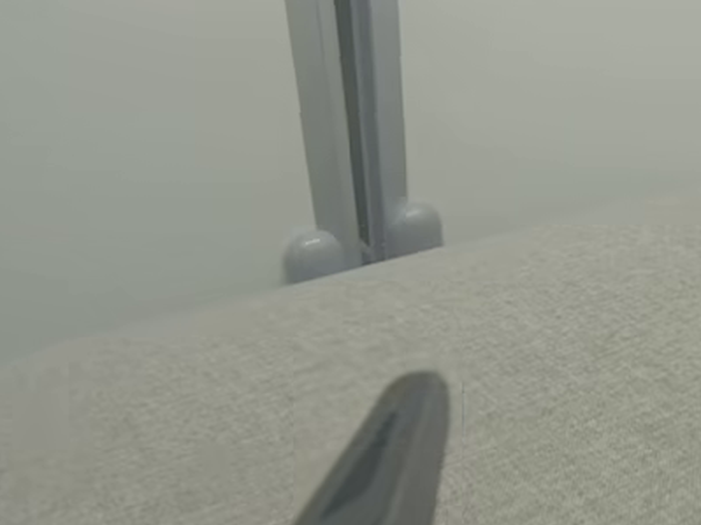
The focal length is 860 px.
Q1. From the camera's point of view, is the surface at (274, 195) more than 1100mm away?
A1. No

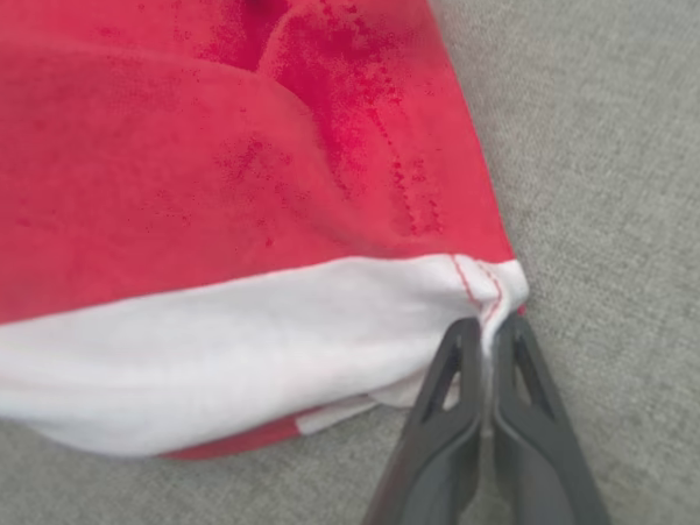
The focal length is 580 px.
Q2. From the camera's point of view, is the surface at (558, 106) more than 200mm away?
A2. No

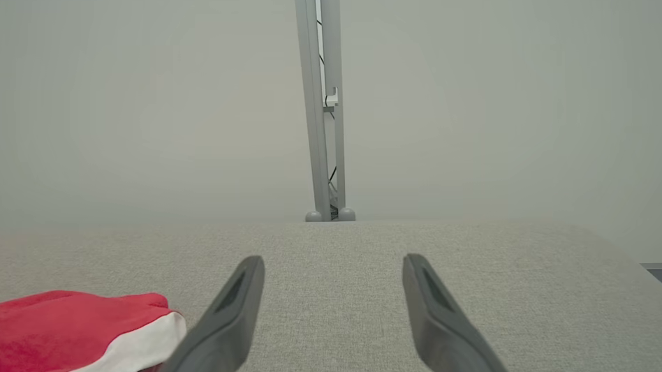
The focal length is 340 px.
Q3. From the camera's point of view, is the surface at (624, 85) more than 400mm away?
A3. Yes

